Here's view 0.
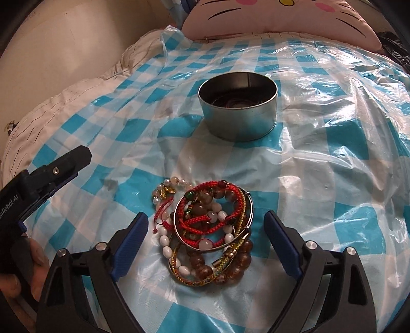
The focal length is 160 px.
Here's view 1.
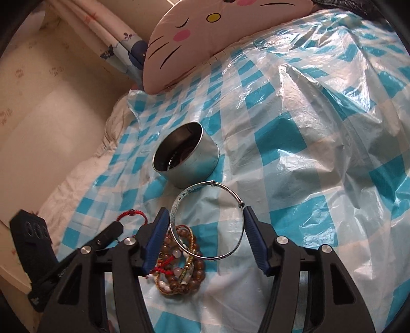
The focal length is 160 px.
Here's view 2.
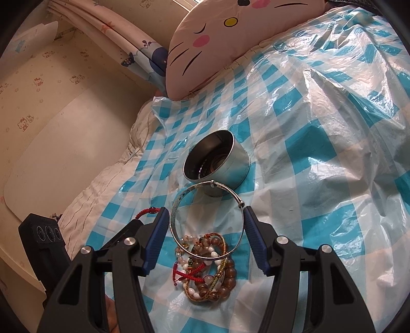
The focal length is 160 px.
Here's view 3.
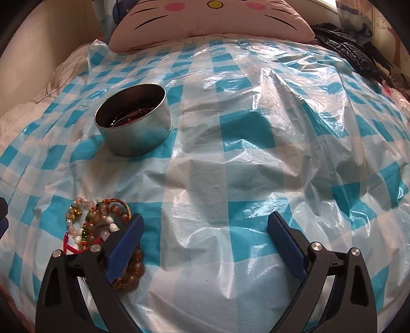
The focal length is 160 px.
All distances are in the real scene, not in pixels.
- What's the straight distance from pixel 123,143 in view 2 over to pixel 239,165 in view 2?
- ~92.4 cm
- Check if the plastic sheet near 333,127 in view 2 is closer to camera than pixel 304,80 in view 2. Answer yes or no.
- yes
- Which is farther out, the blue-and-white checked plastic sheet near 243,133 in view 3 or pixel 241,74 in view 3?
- Pixel 241,74 in view 3 is further away.
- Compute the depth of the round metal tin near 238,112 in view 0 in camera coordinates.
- 14.9 cm from the camera.
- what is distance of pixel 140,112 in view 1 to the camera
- Roughly 67.9 cm.
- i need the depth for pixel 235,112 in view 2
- Roughly 35.3 cm from the viewpoint.
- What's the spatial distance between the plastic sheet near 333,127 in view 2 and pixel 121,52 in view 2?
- Around 117.0 cm.
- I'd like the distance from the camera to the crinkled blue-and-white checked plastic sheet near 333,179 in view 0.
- Looks like 11.2 cm.
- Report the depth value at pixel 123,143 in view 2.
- Around 91.1 cm.
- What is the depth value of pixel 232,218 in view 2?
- Estimated at 18.4 cm.
